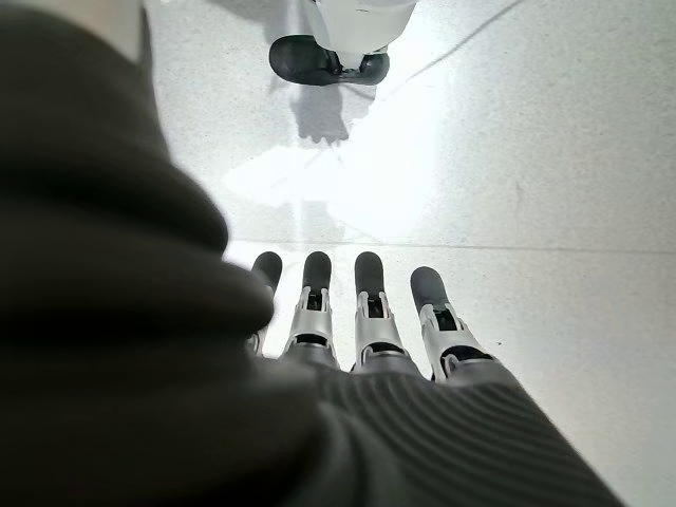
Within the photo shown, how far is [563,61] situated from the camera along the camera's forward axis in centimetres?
42.9

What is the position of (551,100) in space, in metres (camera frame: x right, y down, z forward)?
(0.345, -0.222, 0.446)

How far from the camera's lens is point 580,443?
0.614m

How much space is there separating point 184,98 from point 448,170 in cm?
44.1

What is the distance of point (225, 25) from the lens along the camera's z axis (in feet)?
1.567

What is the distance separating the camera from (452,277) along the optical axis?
544 mm

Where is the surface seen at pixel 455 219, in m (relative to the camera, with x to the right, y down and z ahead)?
(0.238, -0.060, 0.515)

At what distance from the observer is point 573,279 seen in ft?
1.705

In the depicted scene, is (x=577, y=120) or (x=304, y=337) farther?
(x=577, y=120)

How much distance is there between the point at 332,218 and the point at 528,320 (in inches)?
15.33

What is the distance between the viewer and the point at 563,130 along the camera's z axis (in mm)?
455

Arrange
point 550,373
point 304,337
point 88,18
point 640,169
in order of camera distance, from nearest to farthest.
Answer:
point 304,337 < point 88,18 < point 640,169 < point 550,373

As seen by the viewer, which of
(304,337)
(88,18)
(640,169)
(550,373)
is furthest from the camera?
(550,373)

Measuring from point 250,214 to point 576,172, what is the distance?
1.699 ft

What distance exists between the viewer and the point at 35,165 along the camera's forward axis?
0.160 feet

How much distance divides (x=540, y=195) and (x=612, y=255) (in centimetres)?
16.0

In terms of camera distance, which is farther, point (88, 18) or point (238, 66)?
point (238, 66)

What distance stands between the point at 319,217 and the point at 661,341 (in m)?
0.643

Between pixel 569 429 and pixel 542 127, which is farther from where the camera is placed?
pixel 569 429

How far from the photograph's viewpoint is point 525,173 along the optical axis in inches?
18.90

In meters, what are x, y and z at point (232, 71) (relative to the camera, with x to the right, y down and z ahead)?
(-0.123, -0.291, 0.495)

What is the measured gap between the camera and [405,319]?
1.912 ft

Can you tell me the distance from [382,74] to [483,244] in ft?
1.019
